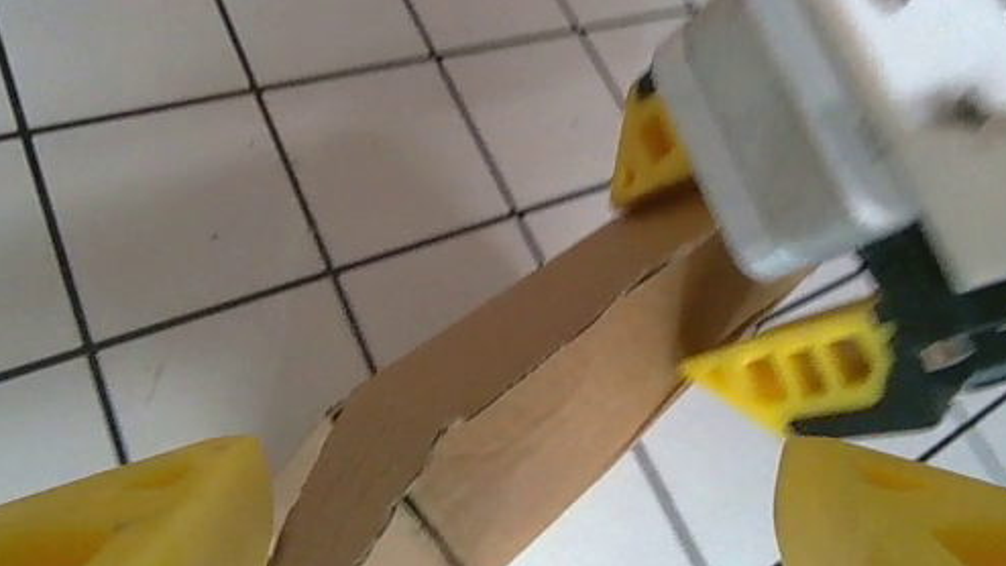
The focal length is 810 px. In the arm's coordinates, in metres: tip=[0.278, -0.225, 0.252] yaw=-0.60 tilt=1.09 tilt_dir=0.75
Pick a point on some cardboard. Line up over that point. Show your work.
Cardboard: at (542, 432)
Going straight down, the gripper lands at: (385, 552)
Gap right in the image ~ 0.042 m
Gap up in the image ~ 0.032 m
Image right, in the arm's axes = (cos(yaw), sin(yaw)) = (cos(-0.60), sin(-0.60)) = (0.825, -0.565)
Image up, in the arm's axes = (-sin(yaw), cos(yaw)) = (0.565, 0.825)
Move = gap right * image right + gap up * image up = 0.042 * (0.825, -0.565) + 0.032 * (0.565, 0.825) = (0.053, 0.003) m
New position = tip + move = (0.278, -0.225) + (0.053, 0.003) = (0.331, -0.222) m
Length of the move = sqrt(0.053**2 + 0.003**2) = 0.053 m
Lined up before the move (within 0.02 m)? 0.053 >= 0.02, so no
